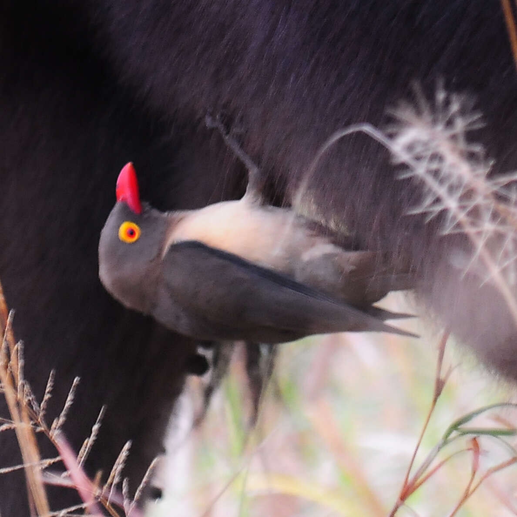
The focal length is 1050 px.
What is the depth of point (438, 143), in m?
0.41
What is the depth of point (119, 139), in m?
0.53
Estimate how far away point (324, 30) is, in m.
0.43
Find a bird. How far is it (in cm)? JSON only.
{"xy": [233, 271], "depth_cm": 48.2}
